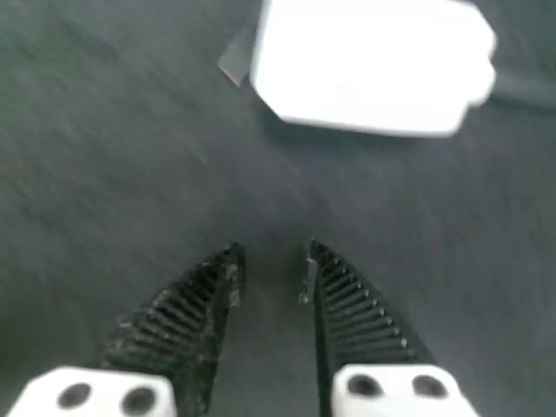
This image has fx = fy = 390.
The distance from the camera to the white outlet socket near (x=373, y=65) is 10.8 centimeters.
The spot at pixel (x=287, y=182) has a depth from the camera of 12.4 centimeters.
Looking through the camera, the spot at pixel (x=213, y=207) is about 12.8 centimeters away.
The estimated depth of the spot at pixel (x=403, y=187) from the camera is 12.5 centimeters.
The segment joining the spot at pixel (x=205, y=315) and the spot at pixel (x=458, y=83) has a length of 9.1 centimeters.
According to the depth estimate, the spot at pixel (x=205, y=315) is 9.2 centimeters from the camera.
